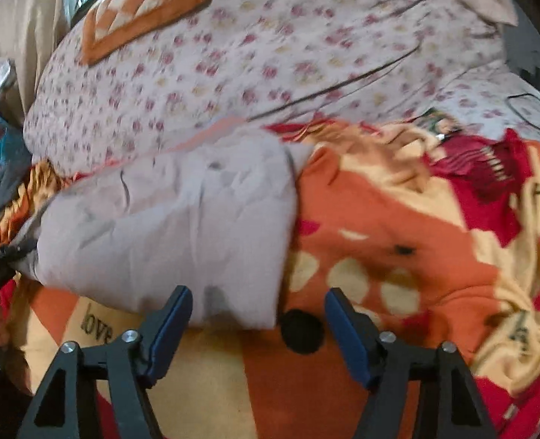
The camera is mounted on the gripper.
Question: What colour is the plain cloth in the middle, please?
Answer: The plain cloth is grey.

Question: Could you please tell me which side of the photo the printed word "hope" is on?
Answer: The word is "love", on the left.

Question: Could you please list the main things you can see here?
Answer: I can see a plain cloth, a brightly patterned blanket, a floral quilt and the two black jaws of a gripper.

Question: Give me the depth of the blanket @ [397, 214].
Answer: about 0.179 m

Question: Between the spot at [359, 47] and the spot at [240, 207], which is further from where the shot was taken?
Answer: the spot at [359, 47]

